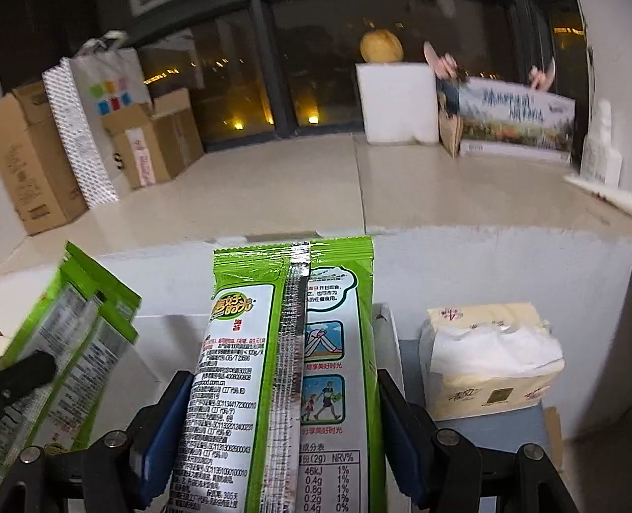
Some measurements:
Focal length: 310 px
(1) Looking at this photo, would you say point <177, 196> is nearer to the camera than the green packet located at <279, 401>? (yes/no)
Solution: No
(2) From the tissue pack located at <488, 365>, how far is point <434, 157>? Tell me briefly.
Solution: That's roughly 17.2 inches.
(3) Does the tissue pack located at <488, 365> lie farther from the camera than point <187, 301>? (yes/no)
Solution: No
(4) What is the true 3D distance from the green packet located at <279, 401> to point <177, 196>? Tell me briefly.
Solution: Looks like 21.7 inches.
